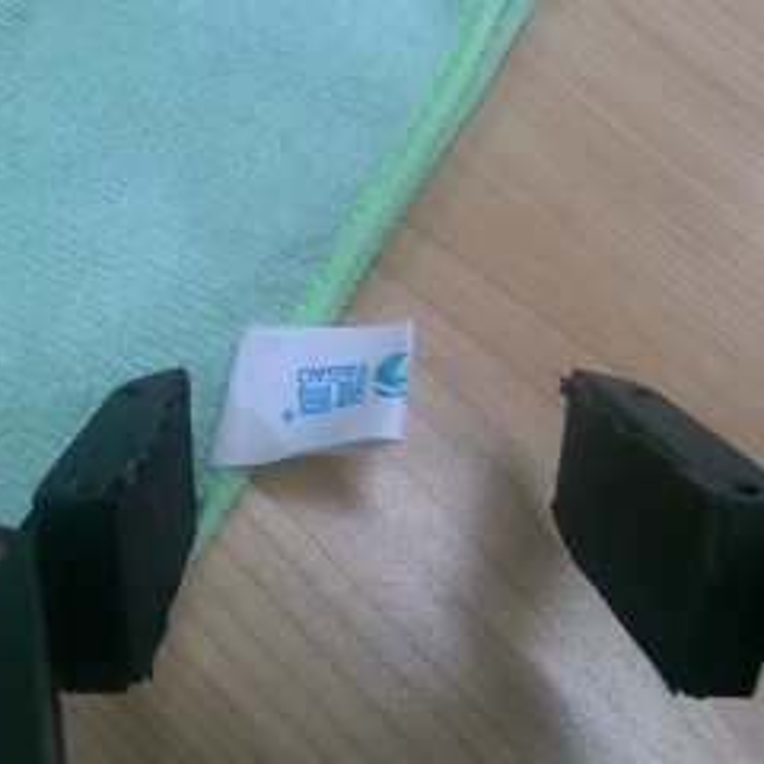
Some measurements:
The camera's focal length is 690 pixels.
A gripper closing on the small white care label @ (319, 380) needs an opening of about 0.8 in.
